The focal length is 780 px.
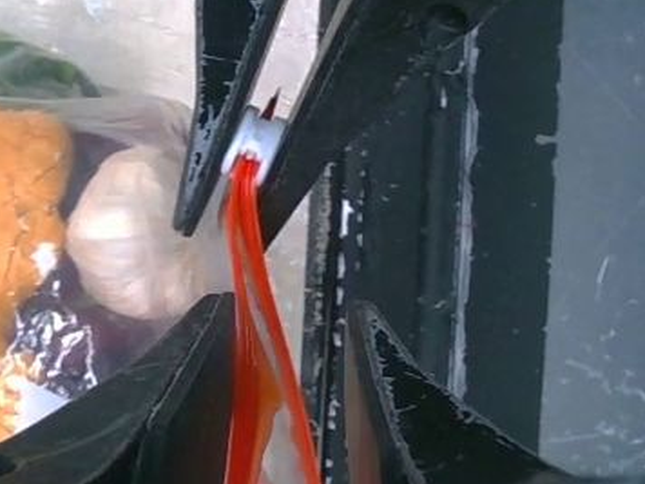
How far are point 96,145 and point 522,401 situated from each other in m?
0.261

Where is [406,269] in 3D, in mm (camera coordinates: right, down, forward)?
(41, 13, 382)

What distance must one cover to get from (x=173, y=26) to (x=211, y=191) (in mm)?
213

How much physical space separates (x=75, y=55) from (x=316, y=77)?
0.237 metres

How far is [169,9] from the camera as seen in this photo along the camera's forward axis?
1.152 ft

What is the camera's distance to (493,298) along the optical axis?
0.391m

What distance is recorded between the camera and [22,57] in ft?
0.895

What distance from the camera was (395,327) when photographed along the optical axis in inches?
15.11

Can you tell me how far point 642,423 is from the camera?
41.7 centimetres

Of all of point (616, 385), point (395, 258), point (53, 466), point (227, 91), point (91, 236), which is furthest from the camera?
point (616, 385)

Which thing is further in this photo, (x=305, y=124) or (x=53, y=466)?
(x=305, y=124)

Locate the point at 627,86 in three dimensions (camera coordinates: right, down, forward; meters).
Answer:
(0.162, -0.083, 0.407)

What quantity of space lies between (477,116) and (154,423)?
0.323 metres

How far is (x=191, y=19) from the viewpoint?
354 millimetres

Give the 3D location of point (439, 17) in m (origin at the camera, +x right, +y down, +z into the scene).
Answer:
(0.019, -0.036, 0.122)

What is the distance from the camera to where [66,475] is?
71 millimetres

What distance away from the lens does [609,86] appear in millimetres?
404

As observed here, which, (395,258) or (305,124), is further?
(395,258)

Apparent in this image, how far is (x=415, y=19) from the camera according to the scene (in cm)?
12.2

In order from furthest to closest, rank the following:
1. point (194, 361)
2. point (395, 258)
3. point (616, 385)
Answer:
point (616, 385), point (395, 258), point (194, 361)

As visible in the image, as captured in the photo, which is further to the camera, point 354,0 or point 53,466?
point 354,0

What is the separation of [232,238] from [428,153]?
23.7cm

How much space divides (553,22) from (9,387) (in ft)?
1.022
